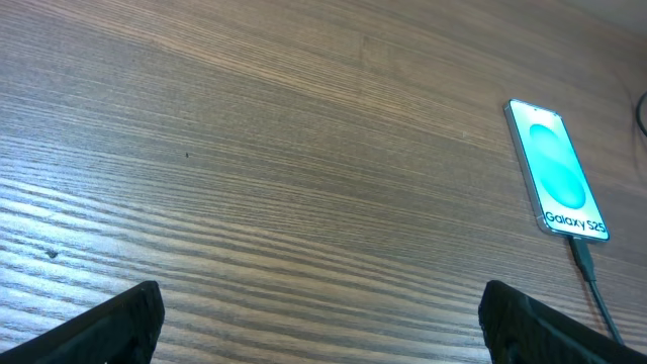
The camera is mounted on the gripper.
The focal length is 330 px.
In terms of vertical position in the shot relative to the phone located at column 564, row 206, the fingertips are further down.
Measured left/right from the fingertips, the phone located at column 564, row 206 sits 21 cm right.
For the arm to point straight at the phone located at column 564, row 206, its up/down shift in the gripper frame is 7 cm down.
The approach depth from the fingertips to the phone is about 17 cm.
